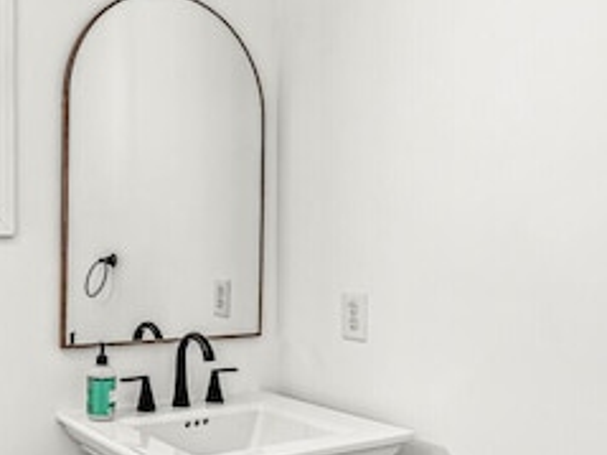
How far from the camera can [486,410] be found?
5.61 ft

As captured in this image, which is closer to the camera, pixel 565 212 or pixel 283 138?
pixel 565 212

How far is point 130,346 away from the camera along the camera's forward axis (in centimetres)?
186

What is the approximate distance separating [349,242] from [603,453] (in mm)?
725

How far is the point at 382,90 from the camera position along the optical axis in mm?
1924

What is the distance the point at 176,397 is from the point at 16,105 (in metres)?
0.82

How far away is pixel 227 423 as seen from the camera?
1.91 meters

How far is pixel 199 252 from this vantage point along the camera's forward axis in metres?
1.99

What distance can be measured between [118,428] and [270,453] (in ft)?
1.19

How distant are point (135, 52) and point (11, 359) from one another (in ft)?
2.70

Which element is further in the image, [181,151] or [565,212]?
[181,151]

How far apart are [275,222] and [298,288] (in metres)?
0.20

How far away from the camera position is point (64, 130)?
1744mm

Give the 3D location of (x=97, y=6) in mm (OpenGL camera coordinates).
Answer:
(-507, 547, -1827)

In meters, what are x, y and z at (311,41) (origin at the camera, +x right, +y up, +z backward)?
(0.00, 0.49, -2.12)

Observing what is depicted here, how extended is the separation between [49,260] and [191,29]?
73 centimetres

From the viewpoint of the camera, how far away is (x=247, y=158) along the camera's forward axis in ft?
6.95

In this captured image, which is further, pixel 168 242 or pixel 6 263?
pixel 168 242

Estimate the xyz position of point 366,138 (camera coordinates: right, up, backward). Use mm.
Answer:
(136, 215, -1958)

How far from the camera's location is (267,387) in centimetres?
216

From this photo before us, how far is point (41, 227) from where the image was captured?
1.71m
